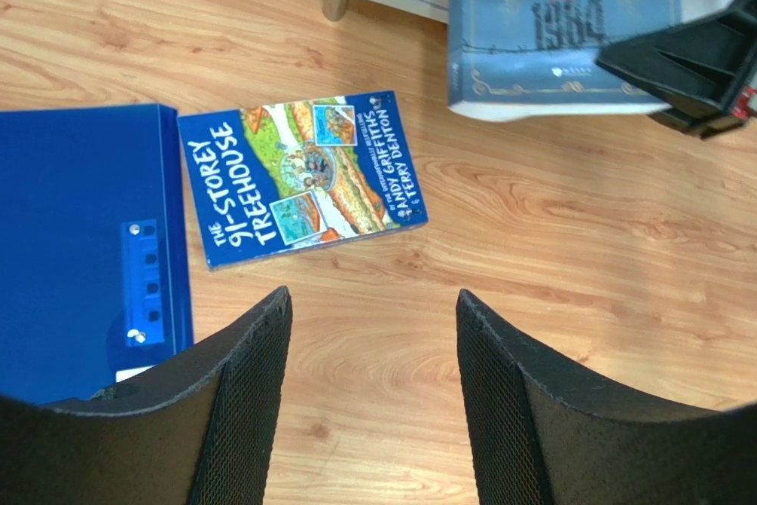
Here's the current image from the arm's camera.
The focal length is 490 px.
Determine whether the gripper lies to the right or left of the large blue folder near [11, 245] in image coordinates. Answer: Right.
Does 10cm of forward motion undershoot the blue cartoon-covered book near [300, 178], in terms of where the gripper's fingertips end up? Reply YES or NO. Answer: YES.
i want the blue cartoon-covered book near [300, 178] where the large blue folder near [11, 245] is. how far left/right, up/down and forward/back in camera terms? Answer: 21.3cm left, then 5.8cm down, then 5.7cm back.
